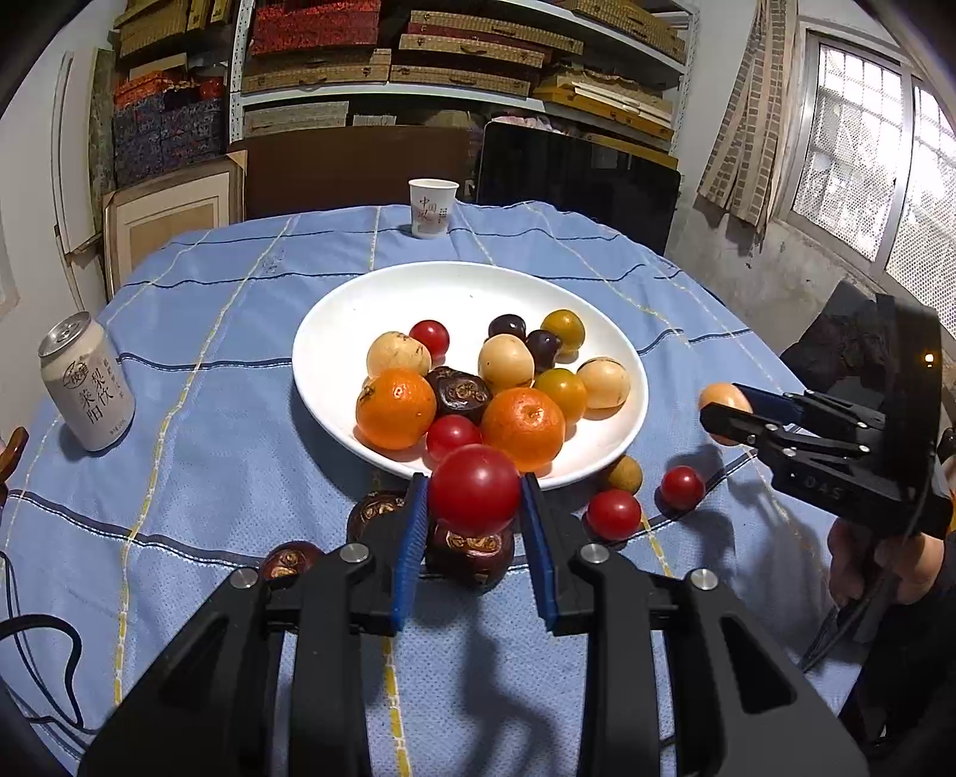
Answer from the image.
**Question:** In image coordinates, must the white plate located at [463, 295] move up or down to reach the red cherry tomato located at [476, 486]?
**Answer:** Down

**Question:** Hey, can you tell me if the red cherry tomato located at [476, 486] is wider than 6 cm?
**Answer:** No

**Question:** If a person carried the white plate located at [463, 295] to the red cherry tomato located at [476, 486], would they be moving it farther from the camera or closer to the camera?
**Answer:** Closer

